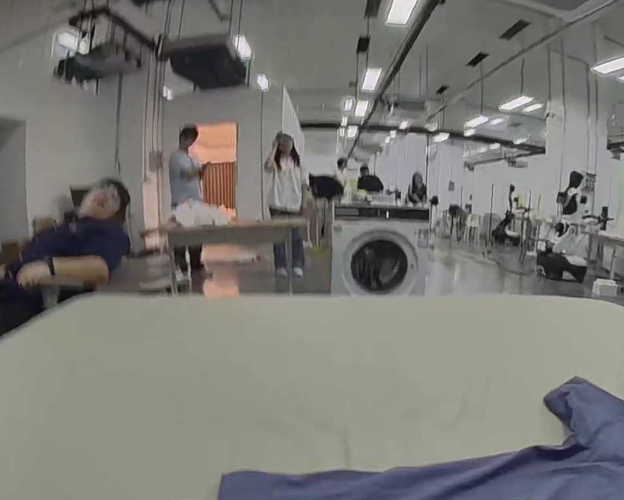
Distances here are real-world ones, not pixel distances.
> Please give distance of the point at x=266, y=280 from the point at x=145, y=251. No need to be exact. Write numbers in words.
Three hundred thirty-one centimetres
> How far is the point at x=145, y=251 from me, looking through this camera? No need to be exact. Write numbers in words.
Six hundred thirty-three centimetres
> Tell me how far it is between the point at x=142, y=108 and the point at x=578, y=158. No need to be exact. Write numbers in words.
Eight hundred thirteen centimetres
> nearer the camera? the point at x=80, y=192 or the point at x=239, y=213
The point at x=80, y=192
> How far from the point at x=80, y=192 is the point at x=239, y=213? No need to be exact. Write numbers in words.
Two hundred ninety-eight centimetres
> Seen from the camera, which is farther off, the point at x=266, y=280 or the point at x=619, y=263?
The point at x=619, y=263
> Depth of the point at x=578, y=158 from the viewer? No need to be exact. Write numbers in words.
Five hundred ninety-nine centimetres
